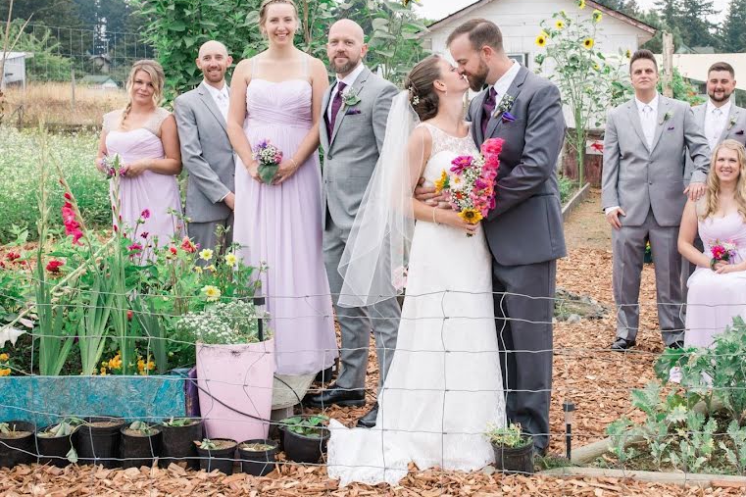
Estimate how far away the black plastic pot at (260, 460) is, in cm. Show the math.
Edges: (237, 451), (278, 451)
True size: about 17.3 cm
Size in the image = 278 - 237 = 41 px
Focal length: about 870 px
Distance from the camera = focal length * true size / size in the image = 870 * 17.3 / 41 = 367.1 cm
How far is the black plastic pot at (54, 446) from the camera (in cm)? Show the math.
Edges: (63, 421), (63, 467)
True size: about 19.7 cm
Size in the image = 467 - 421 = 46 px
Distance from the camera = focal length * true size / size in the image = 870 * 19.7 / 46 = 372.6 cm
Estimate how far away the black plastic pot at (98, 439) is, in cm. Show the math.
Edges: (105, 417), (105, 467)
True size: about 21.5 cm
Size in the image = 467 - 417 = 50 px
Distance from the camera = focal length * true size / size in the image = 870 * 21.5 / 50 = 374.1 cm
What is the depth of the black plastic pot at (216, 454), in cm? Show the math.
Edges: (196, 449), (236, 449)
True size: about 17.3 cm
Size in the image = 236 - 196 = 40 px
Distance from the camera = focal length * true size / size in the image = 870 * 17.3 / 40 = 376.3 cm
